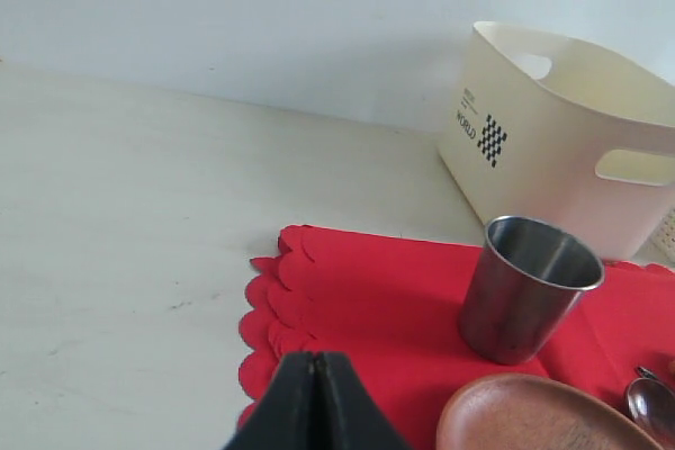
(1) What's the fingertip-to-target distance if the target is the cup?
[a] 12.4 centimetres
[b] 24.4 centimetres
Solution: [b]
